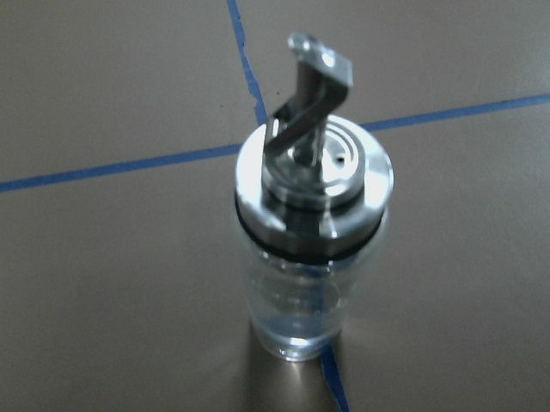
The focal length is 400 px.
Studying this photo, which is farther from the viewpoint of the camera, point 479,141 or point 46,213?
point 479,141

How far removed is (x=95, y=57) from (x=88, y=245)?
0.618 ft

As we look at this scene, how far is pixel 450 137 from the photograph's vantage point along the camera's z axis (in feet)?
1.13

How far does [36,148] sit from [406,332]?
1.040 ft

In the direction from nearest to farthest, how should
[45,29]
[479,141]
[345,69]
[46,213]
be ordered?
[345,69], [46,213], [479,141], [45,29]

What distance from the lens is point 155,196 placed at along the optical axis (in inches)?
12.11

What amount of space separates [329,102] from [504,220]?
268mm

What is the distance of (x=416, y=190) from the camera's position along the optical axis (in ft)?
1.05

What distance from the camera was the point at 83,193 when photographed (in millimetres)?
306

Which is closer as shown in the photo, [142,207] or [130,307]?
[130,307]

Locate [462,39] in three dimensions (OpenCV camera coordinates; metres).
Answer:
(0.189, -0.168, 0.401)

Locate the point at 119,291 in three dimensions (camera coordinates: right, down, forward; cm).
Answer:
(-10.8, 6.0, 27.5)

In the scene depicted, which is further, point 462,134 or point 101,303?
point 462,134

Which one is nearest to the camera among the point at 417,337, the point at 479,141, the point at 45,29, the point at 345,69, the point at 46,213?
the point at 345,69

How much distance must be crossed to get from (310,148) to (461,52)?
13.61 inches

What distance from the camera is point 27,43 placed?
1.224ft

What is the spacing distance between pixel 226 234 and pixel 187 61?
18.0 cm

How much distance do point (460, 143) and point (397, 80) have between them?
8.4cm

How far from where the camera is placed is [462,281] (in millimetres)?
288

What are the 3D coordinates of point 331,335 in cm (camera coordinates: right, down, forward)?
(3.4, 7.9, 24.1)

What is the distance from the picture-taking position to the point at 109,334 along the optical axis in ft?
0.86

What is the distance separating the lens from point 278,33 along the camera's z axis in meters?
0.39

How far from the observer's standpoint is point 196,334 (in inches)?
10.40
